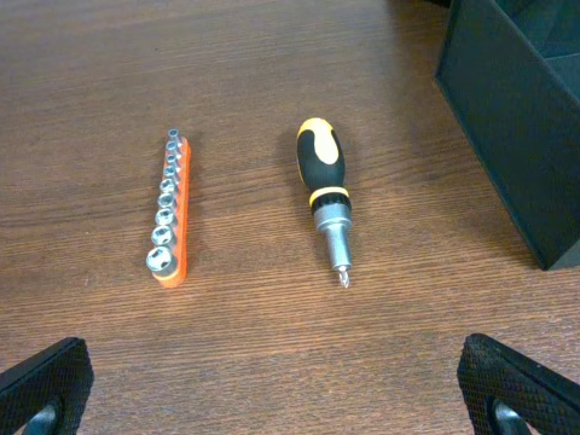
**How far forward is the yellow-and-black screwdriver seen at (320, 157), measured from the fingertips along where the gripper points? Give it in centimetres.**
Roughly 16.8 cm.

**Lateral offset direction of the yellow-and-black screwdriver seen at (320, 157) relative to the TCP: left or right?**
Looks like right.

